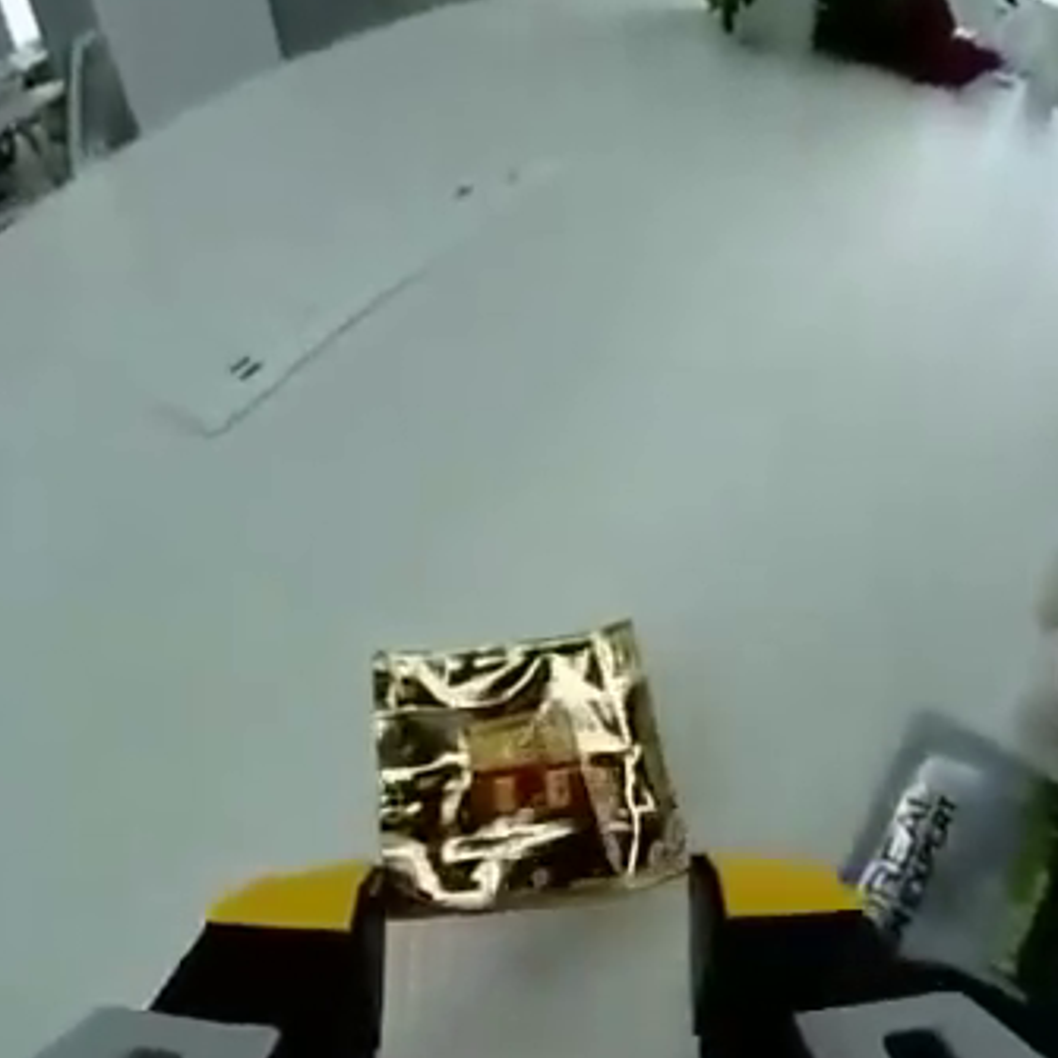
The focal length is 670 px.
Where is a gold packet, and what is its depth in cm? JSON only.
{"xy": [522, 769], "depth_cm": 13.7}
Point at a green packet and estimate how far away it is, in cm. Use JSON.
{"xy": [999, 879], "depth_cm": 15.6}
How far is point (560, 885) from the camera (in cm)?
12.1
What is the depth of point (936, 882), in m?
0.161
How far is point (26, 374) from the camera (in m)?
0.366
